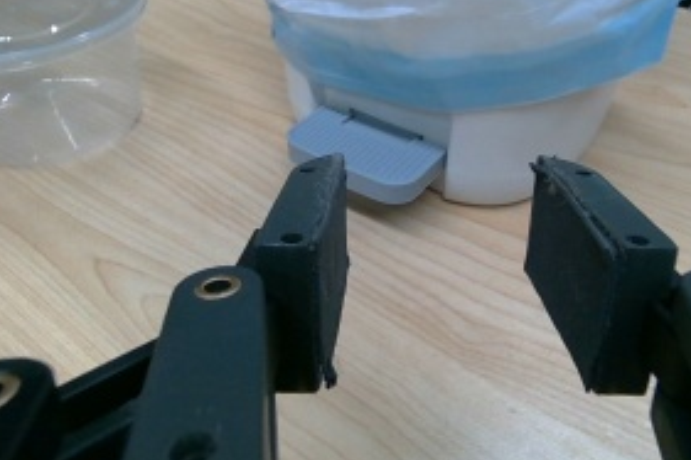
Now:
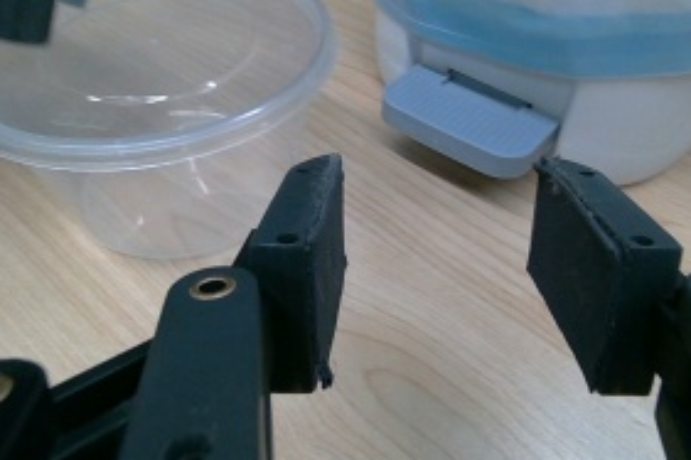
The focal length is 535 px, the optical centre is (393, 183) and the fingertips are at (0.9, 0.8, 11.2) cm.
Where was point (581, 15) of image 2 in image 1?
[439, 59]
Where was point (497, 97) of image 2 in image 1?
[392, 131]
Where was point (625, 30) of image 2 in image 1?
[477, 69]
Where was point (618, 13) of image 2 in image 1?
[467, 55]
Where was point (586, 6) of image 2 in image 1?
[441, 50]
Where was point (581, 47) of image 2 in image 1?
[446, 85]
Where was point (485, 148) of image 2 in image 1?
[379, 178]
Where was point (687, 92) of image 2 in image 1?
[549, 117]
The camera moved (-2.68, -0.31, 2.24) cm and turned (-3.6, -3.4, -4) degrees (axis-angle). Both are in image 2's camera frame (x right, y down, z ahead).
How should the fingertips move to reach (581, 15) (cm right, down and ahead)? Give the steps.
Same point in image 1: (439, 59)
Lens distortion: small
Corrected for the turn = (439, 59) rotated by (3.6, 3.4, 4) degrees = (482, 27)
Parallax in x = 482 - 581 = -99 px
Pixels from centre = 482 - 393 = 89 px
Depth = (focal length * move right - pixels from centre * move ahead) / parallax = (535 * (-2.68) - 89 * 2.24) / (-99) = (-1433.8 - 199.36) / (-99) = -1633.16 / (-99) = 16.5 cm
Right of the camera = (x - centre x) * depth / focal length = (581 - 393) * 16.5 / 535 = 5.8 cm
Down from the camera = (y - centre y) * depth / focal length = (15 - 183) * 16.5 / 535 = -5.2 cm
Offset = (right, down, depth) - fingertips = (5.8, -5.2, 16.5) - (0.9, 0.8, 11.2) = (4.9, -6.0, 5.3) cm
Between the fingers? no
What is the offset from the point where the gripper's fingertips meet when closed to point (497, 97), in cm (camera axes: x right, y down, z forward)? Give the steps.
Same point in image 1: (392, 131)
Lens distortion: small
Corrected for the turn = (392, 131) rotated by (3.6, 3.4, 4) degrees = (429, 98)
Parallax in x = 429 - 497 = -68 px
Pixels from centre = 429 - 393 = 36 px
Depth = (focal length * move right - pixels from centre * move ahead) / parallax = (535 * (-2.68) - 36 * 2.24) / (-68) = (-1433.8 - 80.64) / (-68) = -1514.44 / (-68) = 22.3 cm
Right of the camera = (x - centre x) * depth / focal length = (497 - 393) * 22.3 / 535 = 4.3 cm
Down from the camera = (y - centre y) * depth / focal length = (97 - 183) * 22.3 / 535 = -3.6 cm
Offset = (right, down, depth) - fingertips = (4.3, -3.6, 22.3) - (0.9, 0.8, 11.2) = (3.4, -4.4, 11.1) cm
Between the fingers? no
